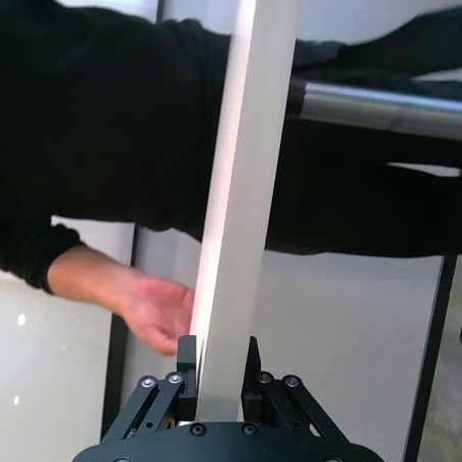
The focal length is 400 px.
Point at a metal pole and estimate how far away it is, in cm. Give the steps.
Pixel: (354, 107)
Edges: (404, 132), (409, 95)
Apparent size = sqrt((409 - 404)^2 + (132 - 95)^2) = 37 px
True size: about 2.8 cm
Distance = focal length * true size / apparent size = 400 * 2.8 / 37 = 30.3 cm
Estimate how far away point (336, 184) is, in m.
0.656
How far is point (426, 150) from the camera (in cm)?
64.7
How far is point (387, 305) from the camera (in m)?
1.269
